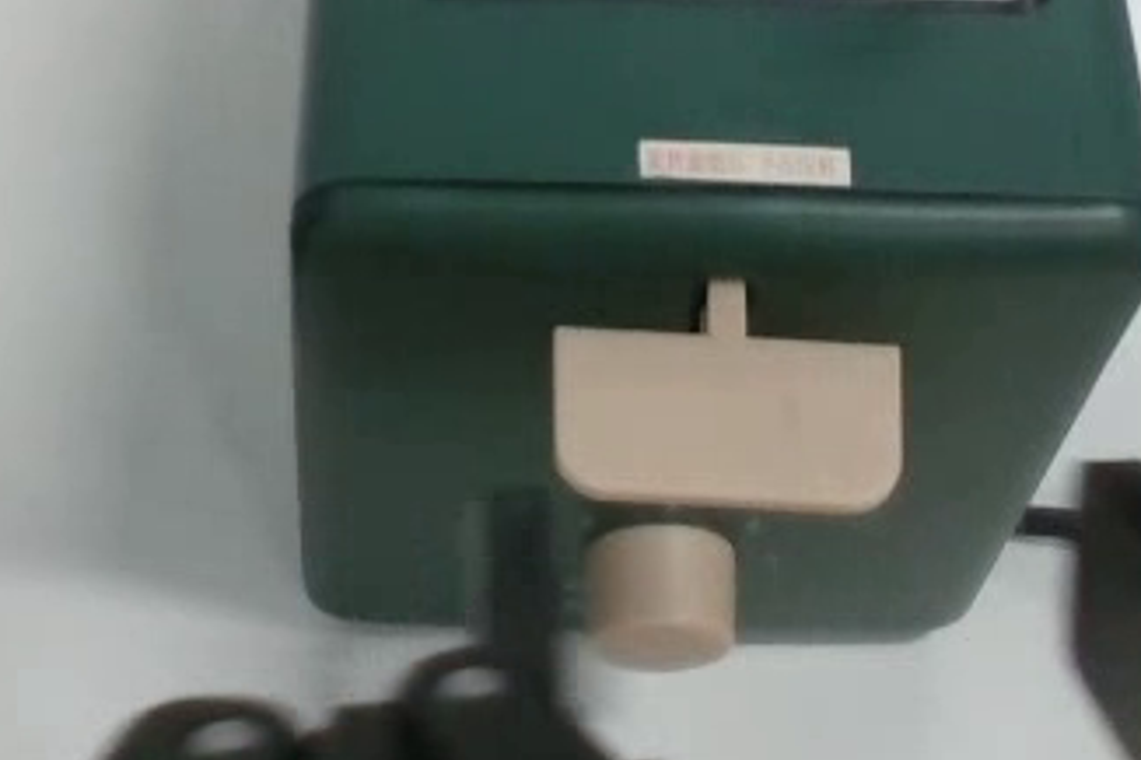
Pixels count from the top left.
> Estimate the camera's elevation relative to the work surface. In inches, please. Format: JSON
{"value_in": 16}
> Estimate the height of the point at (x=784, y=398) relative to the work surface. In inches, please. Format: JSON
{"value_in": 6}
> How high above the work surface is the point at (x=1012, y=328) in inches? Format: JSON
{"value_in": 5}
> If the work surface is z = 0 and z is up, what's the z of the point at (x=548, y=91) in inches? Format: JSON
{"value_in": 6}
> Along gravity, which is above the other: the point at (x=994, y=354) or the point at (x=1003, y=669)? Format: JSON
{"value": "point at (x=994, y=354)"}
